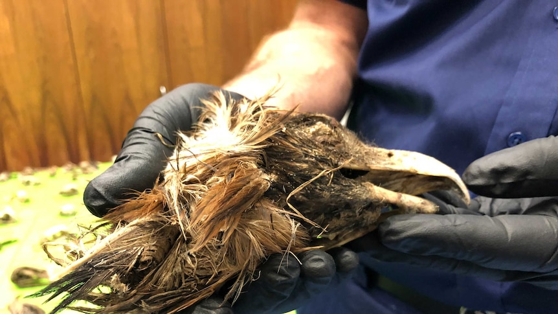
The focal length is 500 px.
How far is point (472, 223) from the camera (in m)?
0.31
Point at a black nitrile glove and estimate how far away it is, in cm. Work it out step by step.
Location: (148, 147)
Opposite edges: (91, 213), (202, 85)
Span in pixels = sqrt((202 - 91)^2 + (213 - 85)^2) = 169 px
Real span ≈ 10.5 cm
Depth = focal length * real span / span in pixels = 500 * 10.5 / 169 = 31.1 cm
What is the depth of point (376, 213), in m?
0.32
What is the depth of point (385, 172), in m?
0.32
